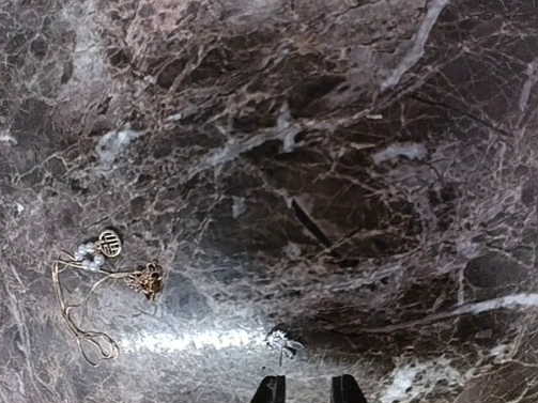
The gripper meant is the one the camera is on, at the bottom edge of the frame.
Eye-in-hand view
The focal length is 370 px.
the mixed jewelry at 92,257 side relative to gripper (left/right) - Left.
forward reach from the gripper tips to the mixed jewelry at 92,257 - 32 mm.
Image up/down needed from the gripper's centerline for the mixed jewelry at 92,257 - Up.
